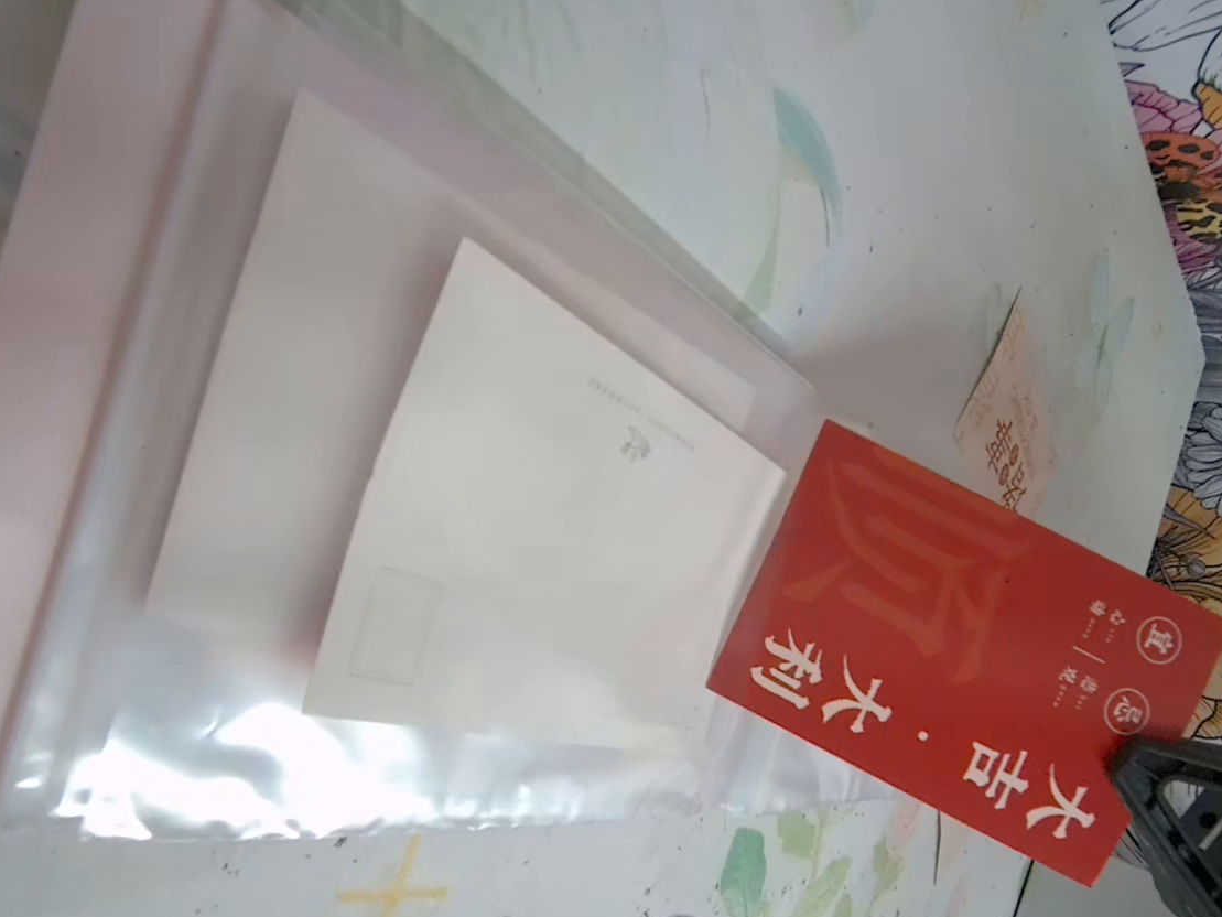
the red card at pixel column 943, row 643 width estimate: 12.7 centimetres
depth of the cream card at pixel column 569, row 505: 19.0 centimetres
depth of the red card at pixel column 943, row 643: 24.2 centimetres
